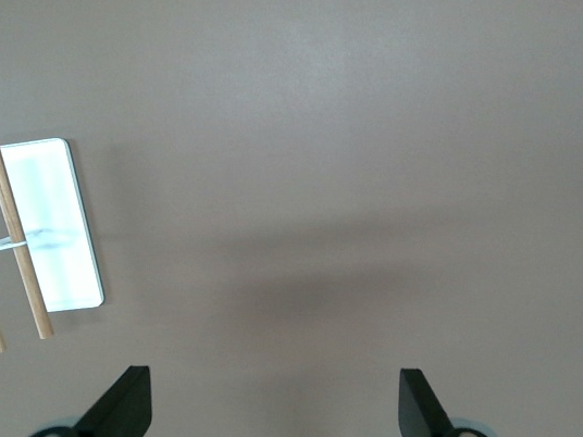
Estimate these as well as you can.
how far the surface at (292,400) from the surface at (443,426)
[metres]
Answer: 0.571
how far the surface at (197,215) from the surface at (205,276)
[metres]
Answer: 0.089
how far the surface at (187,390) from the surface at (228,290)
[metres]
Answer: 0.179
distance from camera to the surface at (292,400) (metres)?
Answer: 0.639
Which of the two, the surface at (443,426) or the surface at (464,105), is further from the camera?
Answer: surface at (464,105)
Depth estimate for the surface at (205,276), please. [metres]
Answer: 0.603
Camera-to-surface at (197,215) range (metres)?
Answer: 0.584
